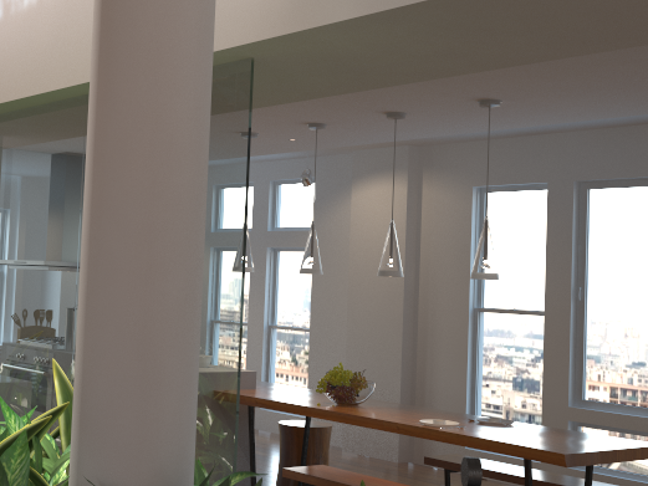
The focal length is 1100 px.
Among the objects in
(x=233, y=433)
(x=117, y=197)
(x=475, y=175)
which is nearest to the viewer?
(x=117, y=197)

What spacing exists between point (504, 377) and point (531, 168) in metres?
1.67

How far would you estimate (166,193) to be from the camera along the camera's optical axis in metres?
2.77

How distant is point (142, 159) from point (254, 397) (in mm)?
4777

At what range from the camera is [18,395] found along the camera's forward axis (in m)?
5.15

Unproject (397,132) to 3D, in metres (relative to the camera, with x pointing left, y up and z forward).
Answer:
(-0.49, 0.75, 7.54)

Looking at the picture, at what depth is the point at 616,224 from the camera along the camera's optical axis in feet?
27.1

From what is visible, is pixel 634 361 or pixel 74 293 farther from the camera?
pixel 634 361

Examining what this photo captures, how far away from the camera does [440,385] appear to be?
9329mm

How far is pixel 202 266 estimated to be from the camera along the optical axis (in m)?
2.89

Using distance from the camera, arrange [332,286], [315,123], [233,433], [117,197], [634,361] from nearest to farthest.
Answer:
[117,197]
[233,433]
[315,123]
[634,361]
[332,286]

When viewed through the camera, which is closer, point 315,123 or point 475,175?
point 315,123

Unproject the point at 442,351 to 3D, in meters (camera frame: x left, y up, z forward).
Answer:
(-0.97, -0.90, 9.34)

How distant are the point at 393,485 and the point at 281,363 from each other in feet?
16.1

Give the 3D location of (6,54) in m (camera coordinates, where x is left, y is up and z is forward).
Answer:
(1.51, 0.90, 5.14)

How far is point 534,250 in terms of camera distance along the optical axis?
8842mm

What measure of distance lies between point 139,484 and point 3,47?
308 cm

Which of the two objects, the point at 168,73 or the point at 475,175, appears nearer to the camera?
the point at 168,73

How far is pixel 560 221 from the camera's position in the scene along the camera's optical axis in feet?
28.0

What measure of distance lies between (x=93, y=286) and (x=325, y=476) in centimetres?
378

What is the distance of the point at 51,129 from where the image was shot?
5.06 meters

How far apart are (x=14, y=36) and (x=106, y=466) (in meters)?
2.96

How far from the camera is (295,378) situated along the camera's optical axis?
35.6ft
